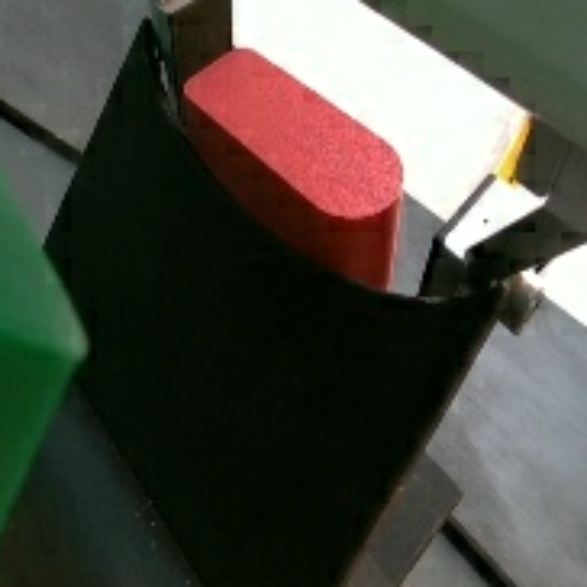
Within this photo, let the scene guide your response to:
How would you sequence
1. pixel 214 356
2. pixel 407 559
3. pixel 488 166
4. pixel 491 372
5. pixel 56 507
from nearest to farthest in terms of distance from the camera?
pixel 56 507 < pixel 214 356 < pixel 407 559 < pixel 491 372 < pixel 488 166

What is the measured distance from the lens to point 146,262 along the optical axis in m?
0.134

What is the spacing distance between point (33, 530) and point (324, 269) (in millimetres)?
69

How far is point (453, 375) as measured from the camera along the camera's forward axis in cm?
9.5

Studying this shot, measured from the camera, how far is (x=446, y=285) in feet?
0.367

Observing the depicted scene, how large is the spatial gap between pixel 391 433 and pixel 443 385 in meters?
0.012

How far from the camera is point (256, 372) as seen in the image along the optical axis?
11.4 cm

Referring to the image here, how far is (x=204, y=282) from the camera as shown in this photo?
0.408 feet

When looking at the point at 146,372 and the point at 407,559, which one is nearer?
the point at 146,372

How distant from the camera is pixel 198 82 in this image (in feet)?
0.447

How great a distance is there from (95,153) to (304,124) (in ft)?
0.222

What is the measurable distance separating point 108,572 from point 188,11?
0.110 meters

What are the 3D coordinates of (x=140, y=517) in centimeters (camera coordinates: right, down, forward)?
(-3.5, 3.9, 11.2)

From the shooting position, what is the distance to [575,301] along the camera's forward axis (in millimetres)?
502

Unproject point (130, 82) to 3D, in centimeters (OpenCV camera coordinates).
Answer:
(-4.8, -4.6, 14.8)

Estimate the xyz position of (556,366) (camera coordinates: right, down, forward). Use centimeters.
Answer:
(19.3, 4.0, 37.8)

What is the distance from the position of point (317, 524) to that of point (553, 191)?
0.212 feet

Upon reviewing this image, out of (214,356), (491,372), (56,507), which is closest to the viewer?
(56,507)

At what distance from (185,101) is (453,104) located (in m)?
0.509

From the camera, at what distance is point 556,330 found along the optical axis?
1.315 feet

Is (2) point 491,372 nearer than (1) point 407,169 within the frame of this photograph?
Yes

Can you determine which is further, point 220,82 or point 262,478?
point 220,82

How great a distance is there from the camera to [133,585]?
0.306 ft
